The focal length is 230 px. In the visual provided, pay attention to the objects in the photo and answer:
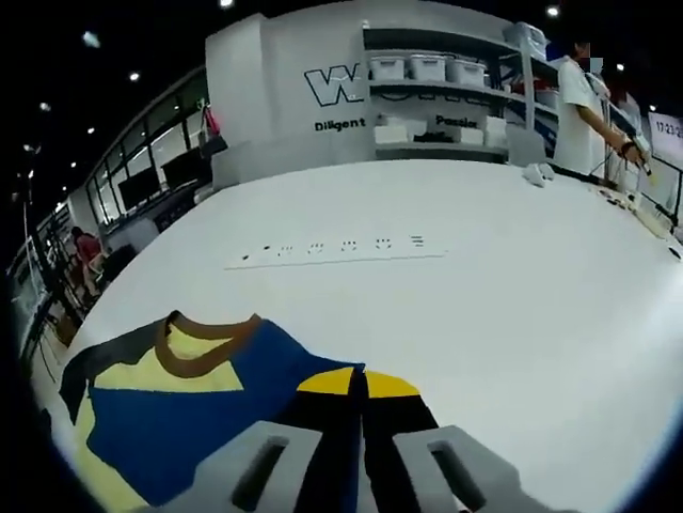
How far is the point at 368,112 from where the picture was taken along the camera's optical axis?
4.753ft

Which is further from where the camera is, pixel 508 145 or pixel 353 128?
pixel 353 128

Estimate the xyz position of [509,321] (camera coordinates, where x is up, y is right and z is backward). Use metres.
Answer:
(-0.045, 0.130, -0.153)

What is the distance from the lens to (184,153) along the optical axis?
7.060 feet

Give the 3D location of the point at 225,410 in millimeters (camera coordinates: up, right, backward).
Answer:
(-98, -88, -113)

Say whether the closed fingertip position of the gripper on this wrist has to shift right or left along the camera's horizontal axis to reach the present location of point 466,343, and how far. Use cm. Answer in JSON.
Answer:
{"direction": "right", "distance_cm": 7.2}

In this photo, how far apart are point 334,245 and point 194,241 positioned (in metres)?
0.328

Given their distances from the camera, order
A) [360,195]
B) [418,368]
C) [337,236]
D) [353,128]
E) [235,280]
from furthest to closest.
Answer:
1. [353,128]
2. [360,195]
3. [337,236]
4. [235,280]
5. [418,368]

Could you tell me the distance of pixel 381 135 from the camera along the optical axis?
1528 mm

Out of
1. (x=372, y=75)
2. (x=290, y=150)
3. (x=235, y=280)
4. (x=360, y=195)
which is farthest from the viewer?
(x=372, y=75)

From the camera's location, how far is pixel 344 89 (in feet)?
5.795

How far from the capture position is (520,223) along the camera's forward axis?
0.281 metres

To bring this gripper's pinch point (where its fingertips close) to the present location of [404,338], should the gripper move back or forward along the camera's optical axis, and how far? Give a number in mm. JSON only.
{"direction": "forward", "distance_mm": 33}

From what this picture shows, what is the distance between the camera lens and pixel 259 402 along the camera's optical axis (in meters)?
0.122

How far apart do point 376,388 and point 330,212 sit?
0.335 metres

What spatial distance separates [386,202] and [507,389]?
343 millimetres

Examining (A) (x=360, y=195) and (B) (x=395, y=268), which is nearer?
(B) (x=395, y=268)

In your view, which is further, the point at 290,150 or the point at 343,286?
the point at 290,150

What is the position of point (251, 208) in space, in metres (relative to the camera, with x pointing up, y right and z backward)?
(0.139, -0.243, -0.479)

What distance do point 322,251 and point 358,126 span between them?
225.7 centimetres

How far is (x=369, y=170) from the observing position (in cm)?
62.0

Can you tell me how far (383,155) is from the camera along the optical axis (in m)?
2.008

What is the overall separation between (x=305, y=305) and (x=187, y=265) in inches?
10.13

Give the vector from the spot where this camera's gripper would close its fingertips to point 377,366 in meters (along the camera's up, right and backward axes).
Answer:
(-0.013, 0.004, -0.018)

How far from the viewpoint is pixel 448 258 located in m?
0.233

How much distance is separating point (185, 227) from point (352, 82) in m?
2.201

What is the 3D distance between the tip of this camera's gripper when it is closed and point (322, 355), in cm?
4.6
